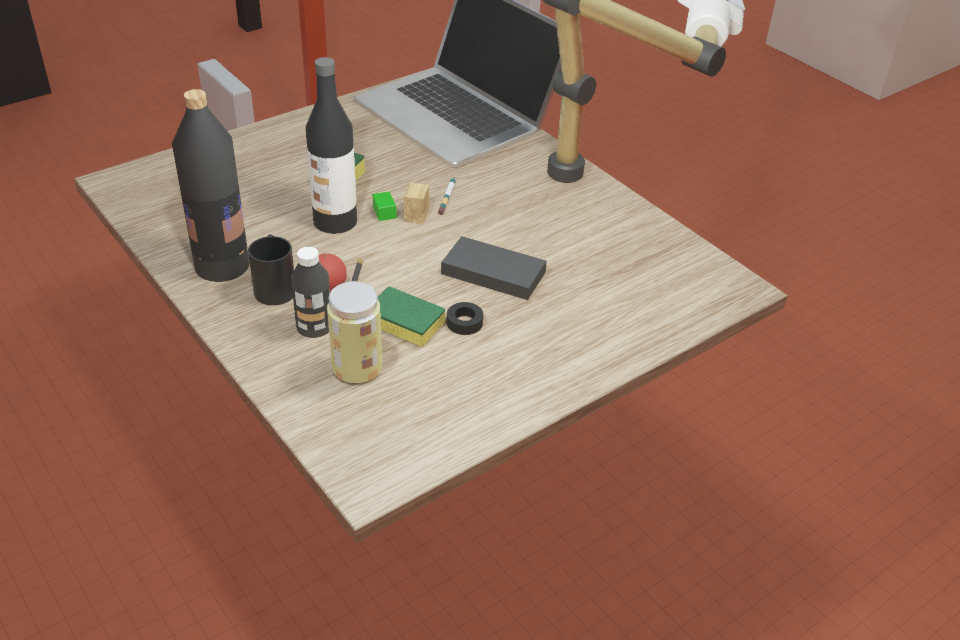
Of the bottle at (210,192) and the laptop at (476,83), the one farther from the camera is the laptop.
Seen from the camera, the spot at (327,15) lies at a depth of four hundred thirty-five centimetres.
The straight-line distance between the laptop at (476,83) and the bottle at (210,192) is seventy-seven centimetres.
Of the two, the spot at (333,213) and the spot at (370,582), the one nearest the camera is the spot at (333,213).
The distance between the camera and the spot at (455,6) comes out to two hundred fifteen centimetres.
